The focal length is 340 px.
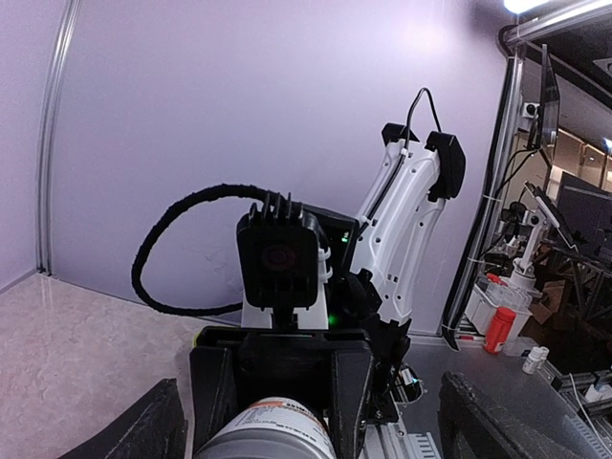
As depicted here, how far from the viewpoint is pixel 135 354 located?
19.10 inches

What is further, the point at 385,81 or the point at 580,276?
the point at 580,276

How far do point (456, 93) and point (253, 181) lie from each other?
18.50 inches

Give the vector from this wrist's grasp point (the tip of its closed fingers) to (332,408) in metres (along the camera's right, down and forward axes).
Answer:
(0.010, 0.028, 0.041)

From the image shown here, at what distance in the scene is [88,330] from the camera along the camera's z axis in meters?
0.500

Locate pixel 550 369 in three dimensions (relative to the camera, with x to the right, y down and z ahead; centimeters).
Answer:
(61.0, 35.0, 64.5)

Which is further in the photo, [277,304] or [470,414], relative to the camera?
[277,304]

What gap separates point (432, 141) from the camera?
1.238 ft

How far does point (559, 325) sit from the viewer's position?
2.248 meters

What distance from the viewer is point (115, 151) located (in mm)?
638

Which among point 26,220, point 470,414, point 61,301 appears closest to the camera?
point 470,414

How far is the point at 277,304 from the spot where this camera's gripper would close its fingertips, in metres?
0.071

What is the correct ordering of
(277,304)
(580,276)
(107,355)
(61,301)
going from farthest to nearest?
1. (580,276)
2. (61,301)
3. (107,355)
4. (277,304)

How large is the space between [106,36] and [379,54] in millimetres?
593

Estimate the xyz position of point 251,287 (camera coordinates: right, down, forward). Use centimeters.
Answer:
(-2.6, 2.7, 15.6)

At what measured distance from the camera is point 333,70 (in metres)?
0.615

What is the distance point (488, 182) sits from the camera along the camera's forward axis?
673 millimetres

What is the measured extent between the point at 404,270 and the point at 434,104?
0.399 m

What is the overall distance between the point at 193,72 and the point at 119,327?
1.688 feet

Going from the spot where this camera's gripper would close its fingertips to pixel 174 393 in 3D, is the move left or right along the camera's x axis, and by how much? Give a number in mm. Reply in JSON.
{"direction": "left", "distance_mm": 42}

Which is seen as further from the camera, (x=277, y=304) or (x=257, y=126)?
(x=257, y=126)

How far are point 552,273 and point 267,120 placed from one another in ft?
12.291

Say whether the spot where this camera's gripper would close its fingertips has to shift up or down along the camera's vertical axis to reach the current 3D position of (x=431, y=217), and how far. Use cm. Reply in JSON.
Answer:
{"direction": "up", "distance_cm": 6.7}

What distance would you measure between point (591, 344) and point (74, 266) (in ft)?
11.309

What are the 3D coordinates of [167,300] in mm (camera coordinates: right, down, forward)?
(-320, 162, 723)

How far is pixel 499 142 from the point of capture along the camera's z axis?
0.647 m

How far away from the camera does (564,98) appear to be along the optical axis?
3.255m
